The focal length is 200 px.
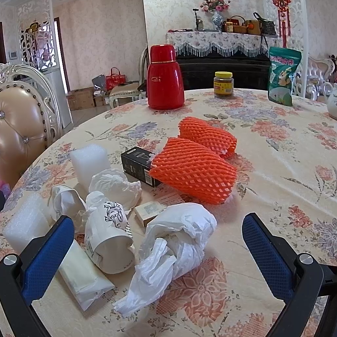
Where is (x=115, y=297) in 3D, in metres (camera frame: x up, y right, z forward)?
(-0.140, -0.055, 0.179)

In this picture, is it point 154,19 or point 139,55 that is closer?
point 154,19

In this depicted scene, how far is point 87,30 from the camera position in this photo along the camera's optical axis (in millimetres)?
3126

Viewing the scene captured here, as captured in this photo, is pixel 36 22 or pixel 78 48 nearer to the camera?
pixel 36 22

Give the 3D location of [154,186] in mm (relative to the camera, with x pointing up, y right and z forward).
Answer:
(-31, -25, 341)

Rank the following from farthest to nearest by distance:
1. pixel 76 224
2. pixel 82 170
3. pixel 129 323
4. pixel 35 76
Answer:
pixel 35 76, pixel 82 170, pixel 76 224, pixel 129 323

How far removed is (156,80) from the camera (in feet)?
2.14

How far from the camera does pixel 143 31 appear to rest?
324.9 centimetres

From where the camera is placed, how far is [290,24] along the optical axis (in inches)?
66.72

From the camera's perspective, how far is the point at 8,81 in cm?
49.5

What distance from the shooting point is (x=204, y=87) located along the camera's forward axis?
7.581 ft

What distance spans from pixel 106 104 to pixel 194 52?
2.22 metres

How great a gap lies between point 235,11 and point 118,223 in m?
3.11

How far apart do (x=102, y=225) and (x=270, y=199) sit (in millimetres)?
253

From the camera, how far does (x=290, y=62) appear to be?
24.82 inches

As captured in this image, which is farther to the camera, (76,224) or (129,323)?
(76,224)

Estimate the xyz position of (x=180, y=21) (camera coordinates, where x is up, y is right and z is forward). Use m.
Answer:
(1.976, 0.192, 2.203)

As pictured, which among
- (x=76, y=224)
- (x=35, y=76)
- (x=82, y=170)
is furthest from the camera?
(x=35, y=76)

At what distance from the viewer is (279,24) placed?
1.89 m

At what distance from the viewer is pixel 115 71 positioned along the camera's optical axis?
3668mm

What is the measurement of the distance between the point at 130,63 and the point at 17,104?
142.51 inches

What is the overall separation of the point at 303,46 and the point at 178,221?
263.2cm

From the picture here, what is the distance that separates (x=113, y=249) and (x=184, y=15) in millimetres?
2925
